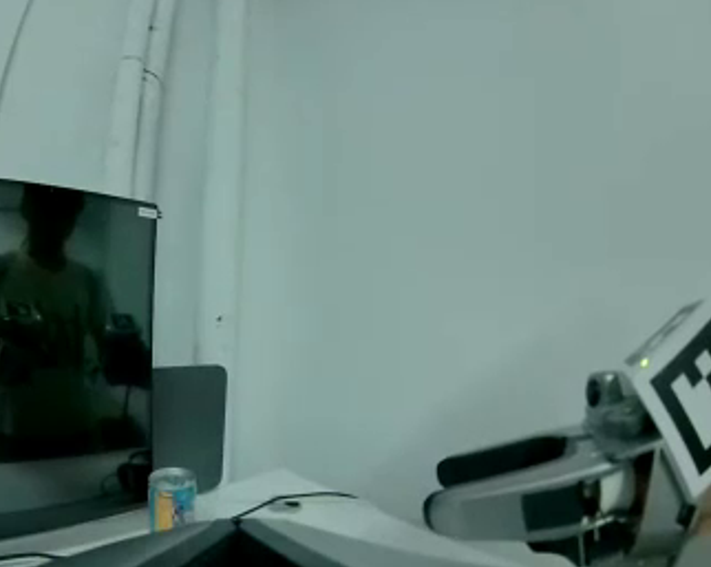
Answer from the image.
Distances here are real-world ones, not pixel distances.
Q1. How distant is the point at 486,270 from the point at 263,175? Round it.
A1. about 53 cm

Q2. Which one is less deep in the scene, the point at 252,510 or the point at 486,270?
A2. the point at 252,510

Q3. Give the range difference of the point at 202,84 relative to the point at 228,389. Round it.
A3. about 10 cm

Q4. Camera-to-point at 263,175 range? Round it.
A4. about 79 cm

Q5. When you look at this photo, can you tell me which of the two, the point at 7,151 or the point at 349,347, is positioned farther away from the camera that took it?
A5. the point at 349,347

